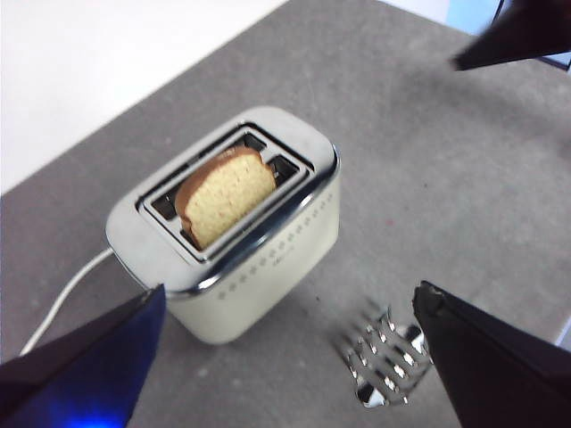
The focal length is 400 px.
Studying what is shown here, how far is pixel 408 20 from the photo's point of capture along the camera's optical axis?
866 millimetres

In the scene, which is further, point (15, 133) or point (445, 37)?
point (445, 37)

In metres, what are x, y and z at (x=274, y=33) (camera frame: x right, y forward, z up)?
(-0.039, 0.879, 0.392)

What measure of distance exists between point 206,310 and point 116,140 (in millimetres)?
465

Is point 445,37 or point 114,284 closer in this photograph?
point 114,284

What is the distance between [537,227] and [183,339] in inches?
20.14

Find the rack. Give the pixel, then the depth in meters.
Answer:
[384,364], 0.494 meters

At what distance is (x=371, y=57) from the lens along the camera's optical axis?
0.81m

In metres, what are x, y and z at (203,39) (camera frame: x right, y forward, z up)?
(-0.180, 0.830, 0.357)

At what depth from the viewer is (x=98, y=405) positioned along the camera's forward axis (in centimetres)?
9.4

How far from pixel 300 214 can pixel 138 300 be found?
0.31m

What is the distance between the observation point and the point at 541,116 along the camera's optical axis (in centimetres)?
68.7

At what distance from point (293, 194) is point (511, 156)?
41.9cm

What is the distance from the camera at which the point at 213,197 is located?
39.4 centimetres

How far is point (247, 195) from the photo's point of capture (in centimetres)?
42.2

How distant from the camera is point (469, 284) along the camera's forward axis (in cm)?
53.9

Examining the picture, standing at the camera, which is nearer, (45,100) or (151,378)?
(151,378)

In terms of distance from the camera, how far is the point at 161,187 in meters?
0.45
